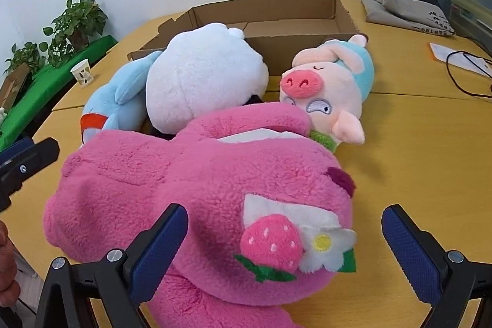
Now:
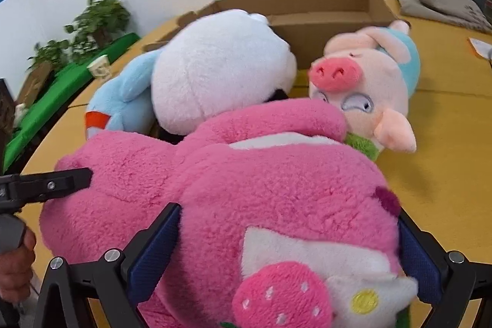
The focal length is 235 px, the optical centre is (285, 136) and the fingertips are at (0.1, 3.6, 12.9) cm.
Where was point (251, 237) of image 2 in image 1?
[248, 200]
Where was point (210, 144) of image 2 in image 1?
[203, 138]
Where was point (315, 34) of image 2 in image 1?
[285, 44]
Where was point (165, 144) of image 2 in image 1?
[162, 140]
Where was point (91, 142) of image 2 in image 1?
[98, 139]
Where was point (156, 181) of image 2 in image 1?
[160, 167]
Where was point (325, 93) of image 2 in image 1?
[293, 99]
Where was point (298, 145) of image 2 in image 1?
[273, 139]
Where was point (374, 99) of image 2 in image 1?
[332, 104]
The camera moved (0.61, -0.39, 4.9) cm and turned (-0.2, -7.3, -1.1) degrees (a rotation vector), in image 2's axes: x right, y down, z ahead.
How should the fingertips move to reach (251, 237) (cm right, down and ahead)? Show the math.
Match in image 1: (248, 200)
Lens distortion: too large to triangulate
Estimated depth: about 8.7 cm
Right of the camera: about -1.4 cm
Down from the camera: about 4.0 cm
Offset = (right, down, depth) - fingertips = (-1.4, 4.0, 8.7) - (0.1, 3.6, 12.9) = (-1.5, 0.4, -4.2) cm
Would closing now pinch that exact spot? maybe
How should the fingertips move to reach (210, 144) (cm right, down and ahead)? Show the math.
Match in image 1: (203, 138)
Lens distortion: small
Corrected for the turn = (203, 138) rotated by (0.2, 7.3, 1.1) degrees = (235, 136)
Disparity in x = 235 - 210 = 25 px
Pixels from centre = 235 - 285 = -50 px
Depth = (focal length * move right - pixels from centre * move ahead) / disparity = (235 * 0.61 - (-50) * 4.9) / 25 = (143.35 - (-245)) / 25 = 388.35 / 25 = 15.5 cm
Right of the camera: about -5.1 cm
Down from the camera: about 0.5 cm
Offset = (right, down, depth) - fingertips = (-5.1, 0.5, 15.5) - (0.1, 3.6, 12.9) = (-5.2, -3.1, 2.6) cm
Would closing now pinch that exact spot? no
